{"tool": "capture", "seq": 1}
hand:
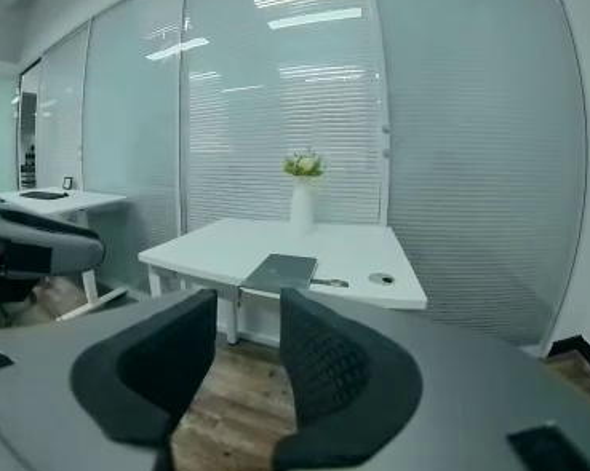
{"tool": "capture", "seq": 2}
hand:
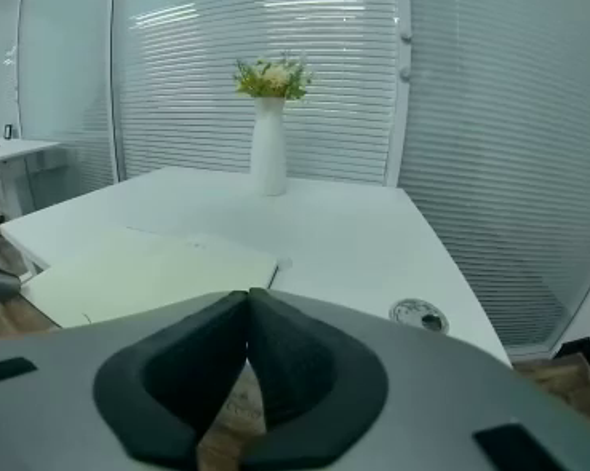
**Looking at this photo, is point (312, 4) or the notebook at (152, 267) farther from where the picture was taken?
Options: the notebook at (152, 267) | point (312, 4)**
point (312, 4)

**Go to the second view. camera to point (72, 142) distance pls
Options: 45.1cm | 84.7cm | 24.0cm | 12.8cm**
84.7cm

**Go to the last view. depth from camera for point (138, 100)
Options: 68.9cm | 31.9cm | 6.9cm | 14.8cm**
68.9cm

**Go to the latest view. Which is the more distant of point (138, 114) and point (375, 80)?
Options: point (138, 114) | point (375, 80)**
point (138, 114)

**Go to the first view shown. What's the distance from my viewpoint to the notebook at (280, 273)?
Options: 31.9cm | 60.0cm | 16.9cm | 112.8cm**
60.0cm

